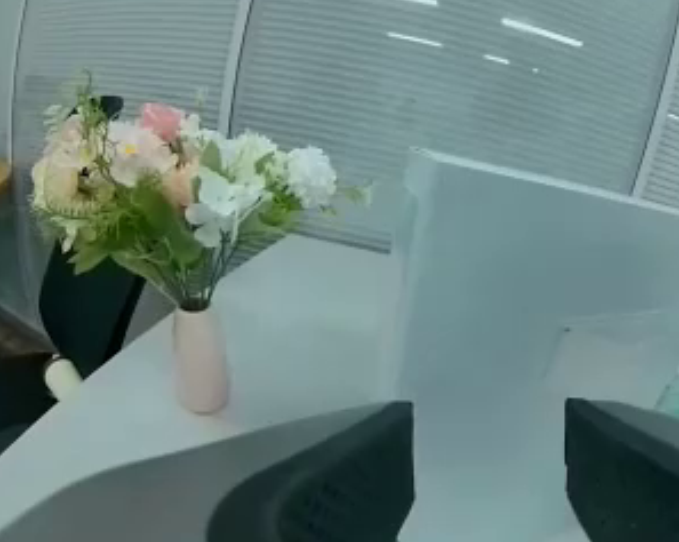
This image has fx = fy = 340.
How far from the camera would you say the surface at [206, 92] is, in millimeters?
947 mm

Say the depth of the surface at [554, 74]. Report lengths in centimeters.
66.0 cm

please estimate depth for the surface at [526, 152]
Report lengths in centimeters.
75.5 cm

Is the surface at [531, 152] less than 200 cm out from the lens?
Yes

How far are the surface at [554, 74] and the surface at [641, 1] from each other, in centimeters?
34.1 cm

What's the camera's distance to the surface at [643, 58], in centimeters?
55.4 cm

